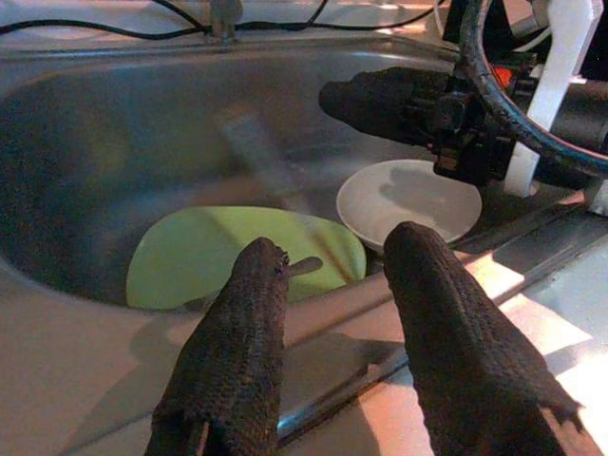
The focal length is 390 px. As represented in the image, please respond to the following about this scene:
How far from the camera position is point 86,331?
118mm

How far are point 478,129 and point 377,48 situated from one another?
39.1 cm

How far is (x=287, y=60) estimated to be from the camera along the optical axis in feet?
1.49

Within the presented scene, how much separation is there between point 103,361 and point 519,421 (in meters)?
0.10

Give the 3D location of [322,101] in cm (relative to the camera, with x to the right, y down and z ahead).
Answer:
(0.9, -7.7, 22.4)

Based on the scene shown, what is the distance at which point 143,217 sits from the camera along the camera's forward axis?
419 millimetres

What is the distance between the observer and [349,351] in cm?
11.5

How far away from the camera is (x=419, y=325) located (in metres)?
0.08

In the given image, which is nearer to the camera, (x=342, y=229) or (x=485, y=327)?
(x=485, y=327)

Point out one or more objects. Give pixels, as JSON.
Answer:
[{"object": "green plate", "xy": [191, 257]}]

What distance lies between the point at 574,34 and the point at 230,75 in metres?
0.36

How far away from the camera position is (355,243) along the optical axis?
0.42m

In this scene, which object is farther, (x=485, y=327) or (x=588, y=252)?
(x=588, y=252)

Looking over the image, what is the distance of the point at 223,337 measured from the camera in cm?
6.5

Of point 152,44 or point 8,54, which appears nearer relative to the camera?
point 8,54

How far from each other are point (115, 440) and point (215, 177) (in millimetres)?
411

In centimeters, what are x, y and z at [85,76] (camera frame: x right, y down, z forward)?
(-20.2, -14.1, 34.2)

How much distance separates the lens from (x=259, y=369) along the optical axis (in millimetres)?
63
